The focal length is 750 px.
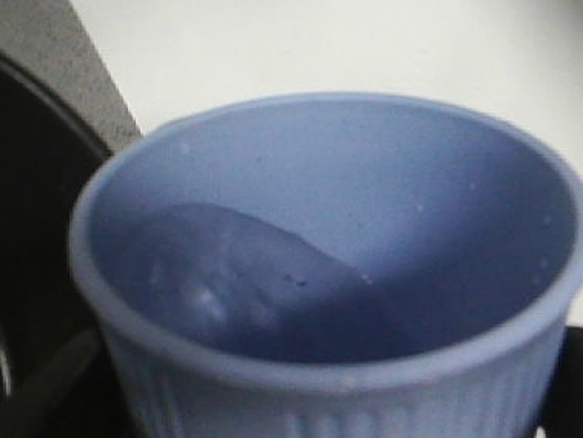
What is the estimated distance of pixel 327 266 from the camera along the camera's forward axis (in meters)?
0.145

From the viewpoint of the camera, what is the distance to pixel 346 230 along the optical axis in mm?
144

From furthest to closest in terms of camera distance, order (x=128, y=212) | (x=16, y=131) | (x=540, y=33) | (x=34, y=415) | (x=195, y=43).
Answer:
1. (x=195, y=43)
2. (x=540, y=33)
3. (x=16, y=131)
4. (x=128, y=212)
5. (x=34, y=415)

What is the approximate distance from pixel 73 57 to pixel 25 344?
0.949ft

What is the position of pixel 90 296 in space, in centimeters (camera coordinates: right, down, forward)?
(-2.4, 0.9, 9.2)

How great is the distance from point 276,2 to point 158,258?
335mm

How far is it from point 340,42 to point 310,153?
11.22 inches

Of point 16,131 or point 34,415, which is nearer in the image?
point 34,415

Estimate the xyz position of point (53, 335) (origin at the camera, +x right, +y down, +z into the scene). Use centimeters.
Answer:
(-7.7, 3.8, 25.6)

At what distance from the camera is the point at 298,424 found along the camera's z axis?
7.9cm

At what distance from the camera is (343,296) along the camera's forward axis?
147mm

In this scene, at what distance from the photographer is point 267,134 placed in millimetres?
135

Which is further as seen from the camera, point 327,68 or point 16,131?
point 327,68

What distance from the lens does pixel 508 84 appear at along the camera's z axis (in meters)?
0.358

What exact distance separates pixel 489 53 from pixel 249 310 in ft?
0.871

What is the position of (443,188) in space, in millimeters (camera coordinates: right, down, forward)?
(28, -5, 136)

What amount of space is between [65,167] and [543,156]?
171 millimetres

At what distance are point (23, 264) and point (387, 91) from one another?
212 millimetres

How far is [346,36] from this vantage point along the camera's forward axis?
0.407 meters

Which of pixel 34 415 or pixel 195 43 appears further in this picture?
pixel 195 43

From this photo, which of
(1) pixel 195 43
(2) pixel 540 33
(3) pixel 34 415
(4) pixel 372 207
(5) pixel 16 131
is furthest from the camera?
(1) pixel 195 43

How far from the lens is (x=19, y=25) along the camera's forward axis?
0.488m

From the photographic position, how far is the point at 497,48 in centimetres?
35.9
